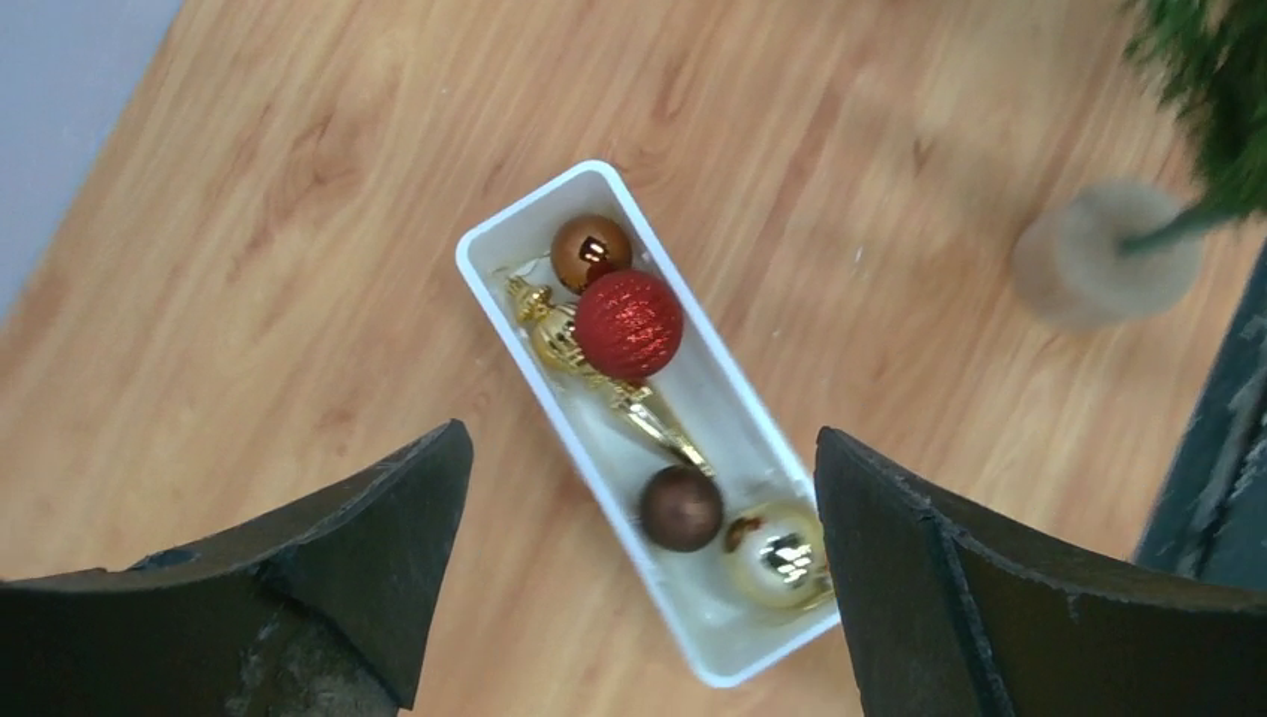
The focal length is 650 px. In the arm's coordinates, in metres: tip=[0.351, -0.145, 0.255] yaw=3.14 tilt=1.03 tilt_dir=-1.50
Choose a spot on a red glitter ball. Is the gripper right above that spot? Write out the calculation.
Red glitter ball: pixel (626, 335)
Spot straight below the gripper: (685, 449)
Gap right in the picture ≈ -0.027 m
Gap up in the picture ≈ 0.055 m
Picture right, in the arm's axes = (cos(yaw), sin(yaw)) = (cos(3.14), sin(3.14)) = (-1.000, 0.002)
Picture up, in the arm's axes = (-sin(yaw), cos(yaw)) = (-0.002, -1.000)
Move = gap right × picture right + gap up × picture up = -0.027 × (-1.000, 0.002) + 0.055 × (-0.002, -1.000) = (0.027, -0.055) m
New position = tip + move = (0.351, -0.145) + (0.027, -0.055) = (0.378, -0.200) m
Length of the move = √(0.027² + (-0.055)²) = 0.061 m
Lined up (within 0.02 m)? 0.061 ≥ 0.02, so no
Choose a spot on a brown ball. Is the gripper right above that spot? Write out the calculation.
Brown ball: pixel (679, 504)
Spot straight below the gripper: (685, 449)
Gap right in the picture ≈ -0.002 m
Gap up in the picture ≈ -0.029 m
Picture right, in the arm's axes = (cos(yaw), sin(yaw)) = (cos(3.14), sin(3.14)) = (-1.000, 0.002)
Picture up, in the arm's axes = (-sin(yaw), cos(yaw)) = (-0.002, -1.000)
Move = gap right × picture right + gap up × picture up = -0.002 × (-1.000, 0.002) + (-0.029) × (-0.002, -1.000) = (0.002, 0.029) m
New position = tip + move = (0.351, -0.145) + (0.002, 0.029) = (0.353, -0.116) m
Length of the move = √(0.002² + 0.029²) = 0.029 m
Lined up (within 0.02 m)? 0.029 ≥ 0.02, so no
